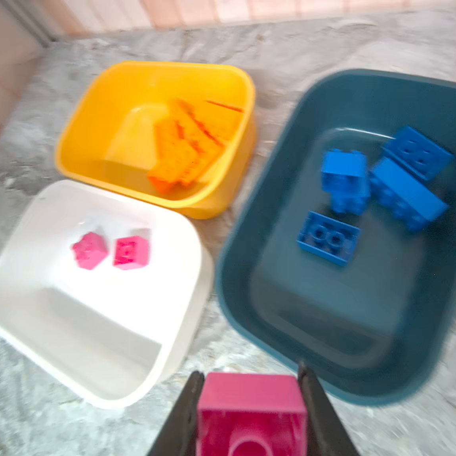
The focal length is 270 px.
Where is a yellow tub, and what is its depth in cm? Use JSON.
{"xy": [106, 155], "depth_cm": 39.0}
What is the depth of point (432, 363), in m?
0.162
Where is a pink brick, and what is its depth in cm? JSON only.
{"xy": [132, 248], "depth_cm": 30.7}
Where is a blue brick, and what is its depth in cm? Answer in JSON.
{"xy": [328, 238], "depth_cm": 25.1}
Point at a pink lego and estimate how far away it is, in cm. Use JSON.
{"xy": [251, 408], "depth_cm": 7.2}
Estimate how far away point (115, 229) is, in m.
0.348
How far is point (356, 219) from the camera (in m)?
0.264
